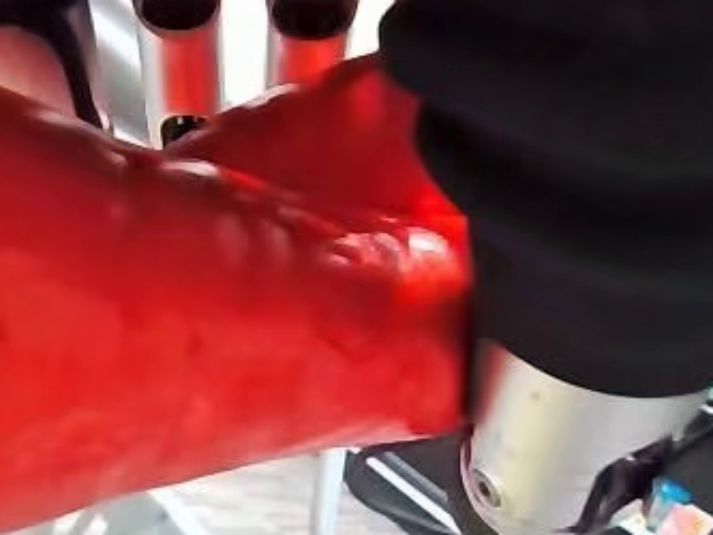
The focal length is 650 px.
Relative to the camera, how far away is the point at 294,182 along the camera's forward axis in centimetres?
10.2

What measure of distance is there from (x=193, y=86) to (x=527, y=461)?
0.104 meters

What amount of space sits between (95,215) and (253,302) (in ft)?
0.065

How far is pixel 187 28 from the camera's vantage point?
13.6 cm

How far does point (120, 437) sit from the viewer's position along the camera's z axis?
0.219ft

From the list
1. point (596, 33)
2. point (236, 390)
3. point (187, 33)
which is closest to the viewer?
point (596, 33)

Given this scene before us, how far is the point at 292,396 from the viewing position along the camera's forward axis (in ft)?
0.269

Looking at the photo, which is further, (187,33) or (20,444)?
(187,33)

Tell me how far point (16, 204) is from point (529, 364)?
2.43 inches

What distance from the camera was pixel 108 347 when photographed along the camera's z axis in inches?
2.50

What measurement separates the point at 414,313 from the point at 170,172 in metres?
0.038

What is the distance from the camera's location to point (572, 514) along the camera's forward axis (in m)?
0.103

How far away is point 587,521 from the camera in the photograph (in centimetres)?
10.5

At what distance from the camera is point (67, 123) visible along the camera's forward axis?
0.220ft

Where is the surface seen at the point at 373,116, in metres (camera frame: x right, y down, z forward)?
(0.002, -0.022, 0.100)

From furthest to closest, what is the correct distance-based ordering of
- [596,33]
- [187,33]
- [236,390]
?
[187,33] → [236,390] → [596,33]

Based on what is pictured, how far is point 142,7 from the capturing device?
0.134m

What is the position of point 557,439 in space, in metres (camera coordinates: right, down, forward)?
(0.027, 0.023, 0.090)

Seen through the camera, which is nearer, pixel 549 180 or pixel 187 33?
pixel 549 180

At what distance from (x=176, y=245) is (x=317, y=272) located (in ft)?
0.062

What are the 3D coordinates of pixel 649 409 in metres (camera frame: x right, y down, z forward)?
(0.036, 0.018, 0.084)

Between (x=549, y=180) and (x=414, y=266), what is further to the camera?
(x=414, y=266)
